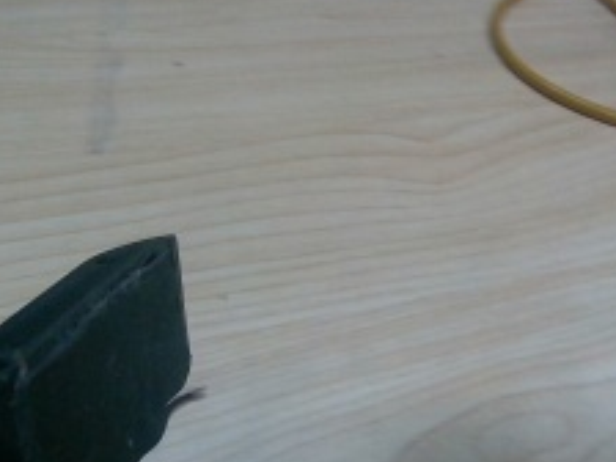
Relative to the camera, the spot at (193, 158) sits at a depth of 23 centimetres.
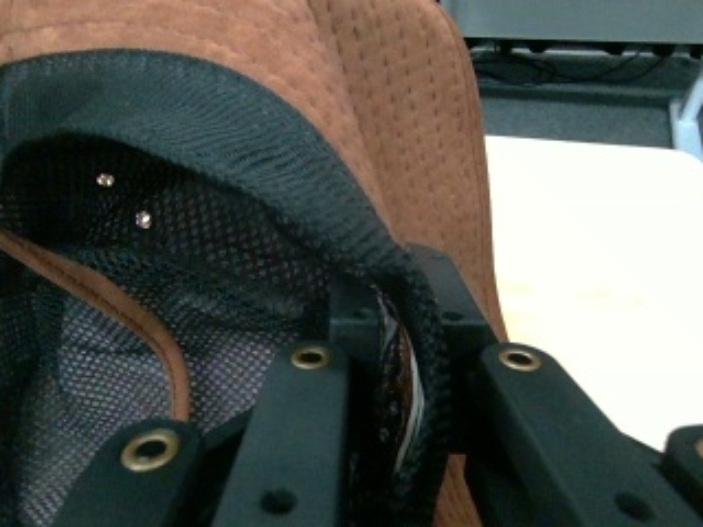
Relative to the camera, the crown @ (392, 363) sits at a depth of 8 centimetres.
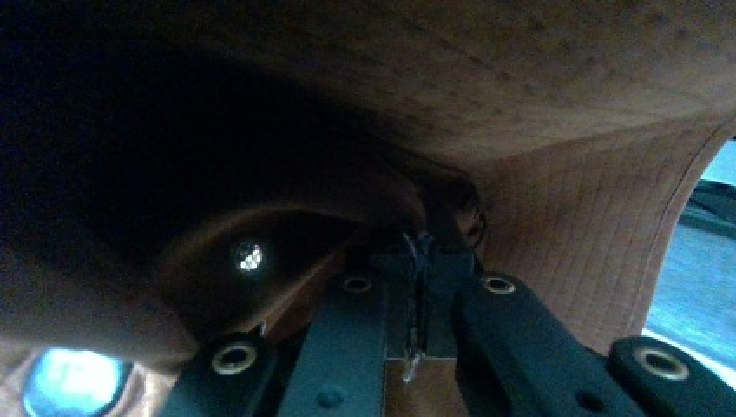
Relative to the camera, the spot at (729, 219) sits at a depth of 149 centimetres.
